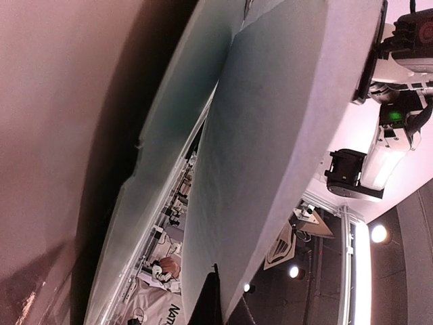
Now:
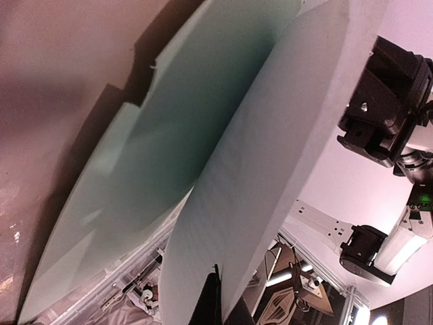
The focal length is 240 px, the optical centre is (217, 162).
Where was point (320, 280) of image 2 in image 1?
[312, 208]
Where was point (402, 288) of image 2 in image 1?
[393, 198]
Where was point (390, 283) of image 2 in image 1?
[381, 197]
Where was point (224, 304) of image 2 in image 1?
on the gripper
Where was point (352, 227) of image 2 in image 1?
[331, 153]
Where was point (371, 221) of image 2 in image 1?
[347, 143]
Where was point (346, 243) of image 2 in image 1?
[329, 170]
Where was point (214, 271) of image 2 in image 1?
on the gripper
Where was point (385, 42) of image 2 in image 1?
out of view
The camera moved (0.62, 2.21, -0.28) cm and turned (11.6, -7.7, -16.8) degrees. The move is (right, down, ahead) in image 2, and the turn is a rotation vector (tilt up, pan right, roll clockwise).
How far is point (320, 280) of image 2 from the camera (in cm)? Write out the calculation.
In image 1: (312, 208)
Lens distortion: too large to triangulate
Estimated depth ≈ 91.1 cm
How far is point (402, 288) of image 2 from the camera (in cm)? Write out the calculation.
In image 1: (393, 198)
Lens distortion: too large to triangulate
Estimated depth ≈ 68.9 cm
